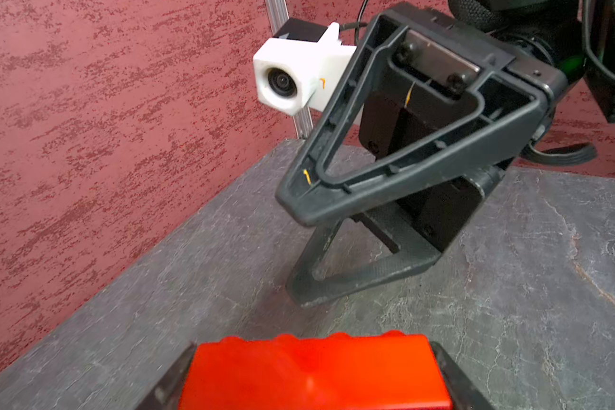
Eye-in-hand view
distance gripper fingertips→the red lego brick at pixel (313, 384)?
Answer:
Approximately 2.1 cm.
